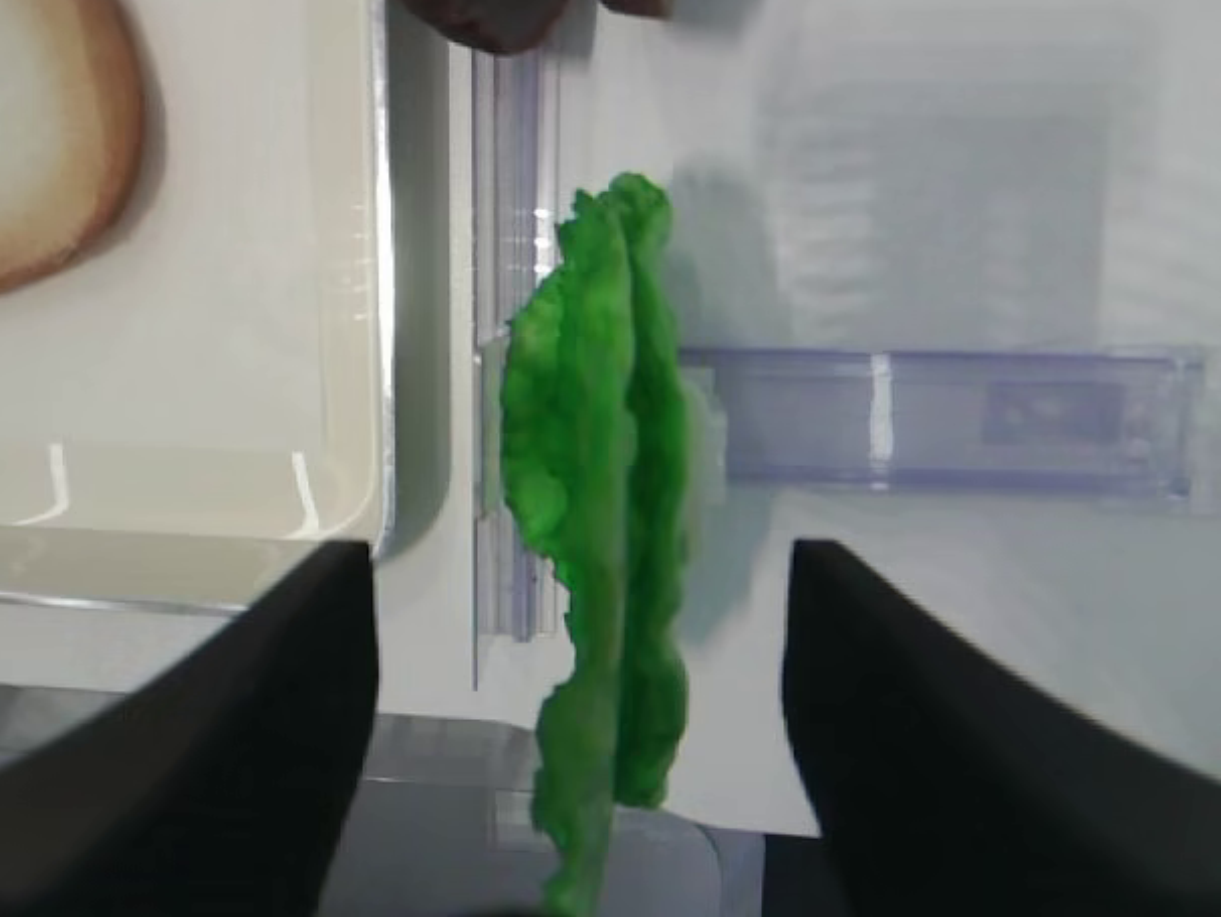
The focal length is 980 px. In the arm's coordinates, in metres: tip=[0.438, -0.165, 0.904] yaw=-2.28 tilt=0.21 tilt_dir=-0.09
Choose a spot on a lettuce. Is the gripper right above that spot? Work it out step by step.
Lettuce: pixel (607, 557)
Going straight down, the gripper lands at: (580, 597)
Offset right in the image ≈ 0.004 m
Offset up in the image ≈ 0.005 m
Image right, in the arm's axes = (cos(yaw), sin(yaw)) = (cos(-2.28), sin(-2.28)) = (-0.651, -0.759)
Image up, in the arm's axes = (-sin(yaw), cos(yaw)) = (0.759, -0.651)
Move = offset right × image right + offset up × image up = 0.004 × (-0.651, -0.759) + 0.005 × (0.759, -0.651) = (0.001, -0.006) m
Target = tip + move = (0.438, -0.165) + (0.001, -0.006) = (0.439, -0.171) m
Length of the move = √(0.001² + (-0.006)²) = 0.006 m
Lined up (within 0.02 m)? 0.006 < 0.02, so yes
